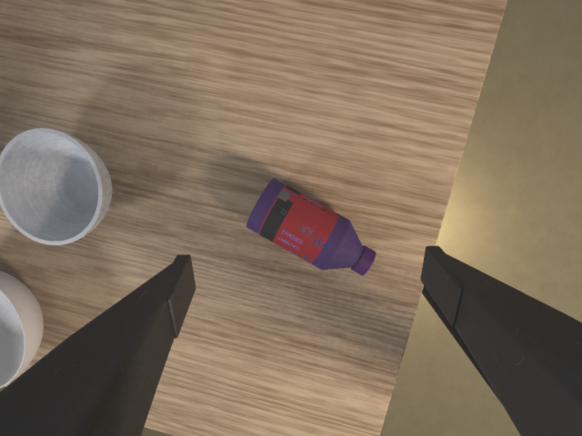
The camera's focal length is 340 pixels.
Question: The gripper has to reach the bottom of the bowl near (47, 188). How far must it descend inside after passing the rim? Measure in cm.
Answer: 5.5

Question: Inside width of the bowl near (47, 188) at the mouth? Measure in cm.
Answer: 11.7

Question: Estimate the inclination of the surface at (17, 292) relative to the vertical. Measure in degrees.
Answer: 13

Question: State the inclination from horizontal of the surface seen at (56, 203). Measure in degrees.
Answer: 50

